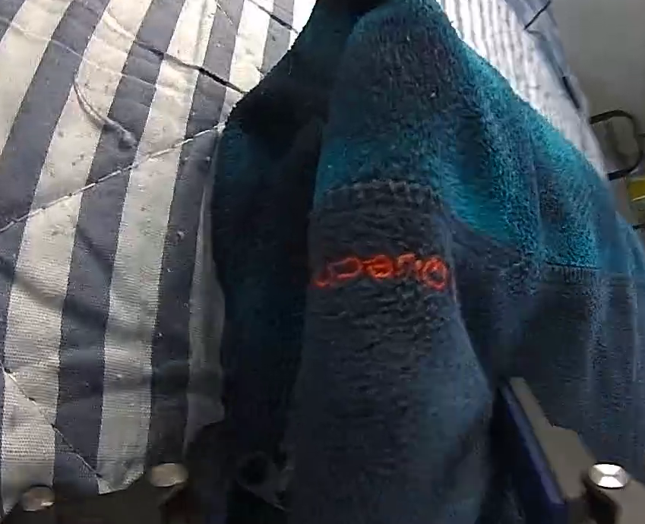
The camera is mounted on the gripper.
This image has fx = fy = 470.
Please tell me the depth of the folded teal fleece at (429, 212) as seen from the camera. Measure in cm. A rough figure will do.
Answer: The camera is 9 centimetres from the folded teal fleece at (429, 212).
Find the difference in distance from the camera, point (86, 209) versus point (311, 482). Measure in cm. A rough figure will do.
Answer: 4 centimetres farther.
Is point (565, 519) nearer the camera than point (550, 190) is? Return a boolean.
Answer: True
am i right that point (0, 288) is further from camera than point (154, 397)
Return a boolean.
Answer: False
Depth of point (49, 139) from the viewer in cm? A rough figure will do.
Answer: Estimated at 11 centimetres.
